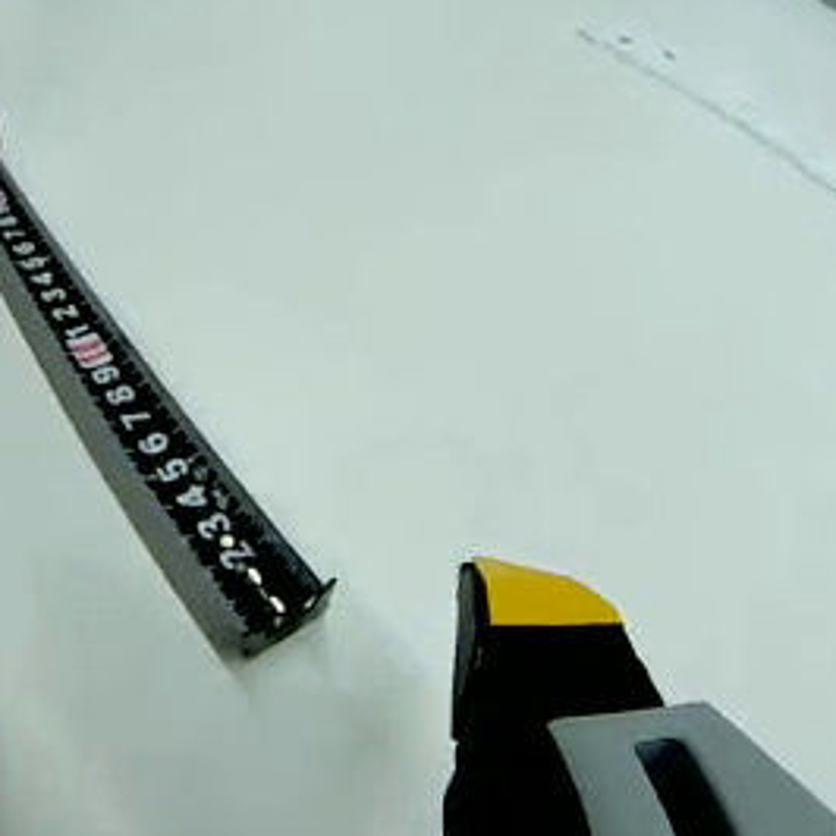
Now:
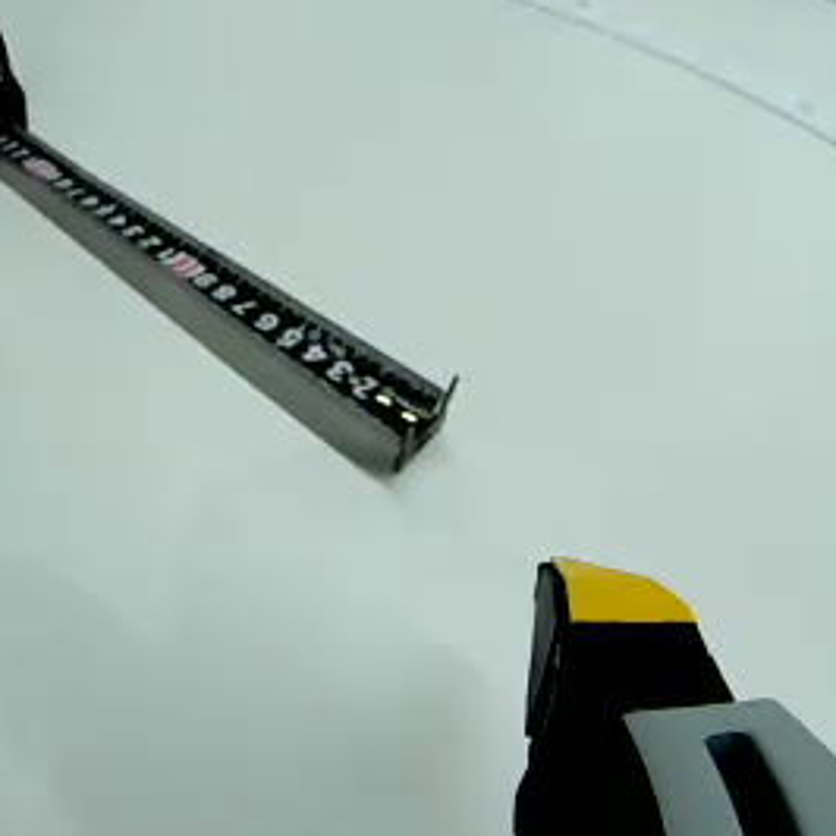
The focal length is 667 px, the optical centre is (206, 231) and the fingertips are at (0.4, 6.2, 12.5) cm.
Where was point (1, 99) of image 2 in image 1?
out of view
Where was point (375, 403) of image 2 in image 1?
[241, 578]
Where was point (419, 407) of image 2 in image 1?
[291, 594]
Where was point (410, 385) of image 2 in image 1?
[287, 564]
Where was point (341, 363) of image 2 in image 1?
[219, 515]
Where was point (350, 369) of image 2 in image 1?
[227, 526]
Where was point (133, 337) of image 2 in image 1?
[23, 417]
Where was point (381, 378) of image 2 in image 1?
[258, 547]
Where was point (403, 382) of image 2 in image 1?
[280, 559]
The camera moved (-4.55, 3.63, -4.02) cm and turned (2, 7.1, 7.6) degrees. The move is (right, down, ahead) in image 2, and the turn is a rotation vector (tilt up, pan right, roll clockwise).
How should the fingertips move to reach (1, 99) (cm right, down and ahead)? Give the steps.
Match in image 1: out of view, so can't triangulate
Depth by eye ≈ 32.0 cm
Right of the camera ≈ -10.3 cm
Down from the camera ≈ -6.7 cm
From the fingertips = (right, down, depth) − fingertips = (-10.3, -6.7, 32.0) − (0.4, 6.2, 12.5) = (-10.7, -12.9, 19.5) cm
Would the fingertips close on that exact spot? no
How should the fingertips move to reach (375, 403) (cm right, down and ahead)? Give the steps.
Match in image 1: (241, 578)
Lens distortion: too large to triangulate
Depth by eye ≈ 17.6 cm
Right of the camera ≈ 4.7 cm
Down from the camera ≈ 4.8 cm
From the fingertips = (right, down, depth) − fingertips = (4.7, 4.8, 17.6) − (0.4, 6.2, 12.5) = (4.3, -1.4, 5.1) cm
Would the fingertips close on that exact spot? no
